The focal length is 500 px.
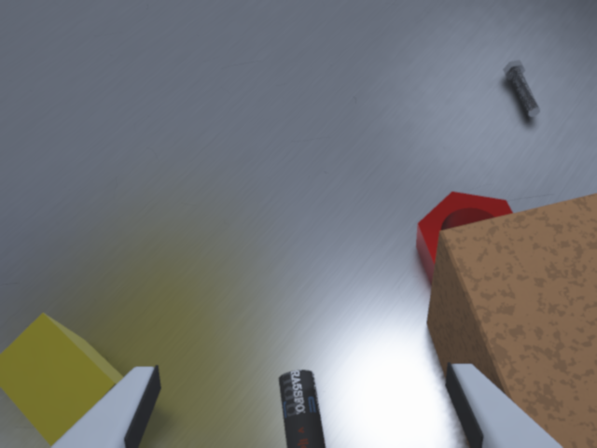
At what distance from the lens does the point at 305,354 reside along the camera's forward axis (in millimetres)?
212

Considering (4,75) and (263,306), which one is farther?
(4,75)

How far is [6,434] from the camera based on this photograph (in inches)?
8.44

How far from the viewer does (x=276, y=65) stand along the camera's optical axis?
31.1cm

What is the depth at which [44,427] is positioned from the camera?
17.9 centimetres

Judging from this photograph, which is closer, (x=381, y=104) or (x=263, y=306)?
(x=263, y=306)

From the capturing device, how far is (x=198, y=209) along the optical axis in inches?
10.31

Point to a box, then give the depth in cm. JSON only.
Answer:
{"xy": [525, 311], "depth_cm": 13.1}

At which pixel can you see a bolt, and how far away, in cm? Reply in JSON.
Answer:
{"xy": [521, 86], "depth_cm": 26.2}

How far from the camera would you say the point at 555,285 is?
0.133 metres

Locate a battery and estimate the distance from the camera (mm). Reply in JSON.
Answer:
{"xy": [301, 410], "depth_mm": 186}

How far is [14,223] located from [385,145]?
0.676ft

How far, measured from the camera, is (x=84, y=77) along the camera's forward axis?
13.20 inches

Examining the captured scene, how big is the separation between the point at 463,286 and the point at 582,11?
24.2 centimetres

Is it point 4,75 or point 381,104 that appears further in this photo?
point 4,75

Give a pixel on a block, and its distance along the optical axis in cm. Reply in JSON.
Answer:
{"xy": [54, 376], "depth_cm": 18.9}

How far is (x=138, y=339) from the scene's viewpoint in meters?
0.228

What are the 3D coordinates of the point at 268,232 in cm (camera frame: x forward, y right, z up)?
(24.7, -1.5, -0.4)

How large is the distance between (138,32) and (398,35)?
180mm

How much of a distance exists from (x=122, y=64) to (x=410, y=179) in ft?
0.690

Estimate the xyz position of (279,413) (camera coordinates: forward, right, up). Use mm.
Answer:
(201, -8, -75)
